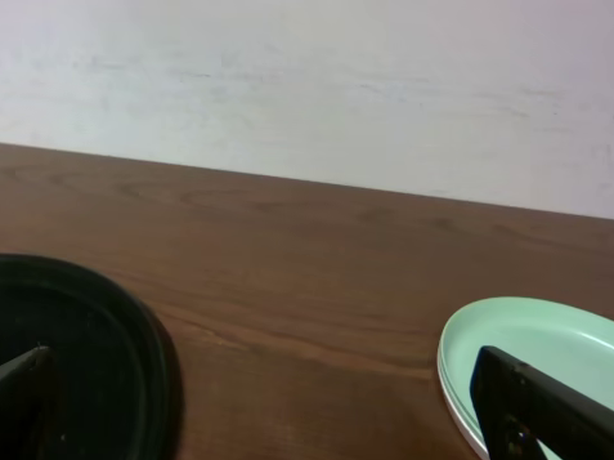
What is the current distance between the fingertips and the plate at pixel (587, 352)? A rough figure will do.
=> around 35 centimetres
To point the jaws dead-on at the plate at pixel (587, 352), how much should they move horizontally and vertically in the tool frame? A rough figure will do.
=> right: 26 centimetres; down: 15 centimetres
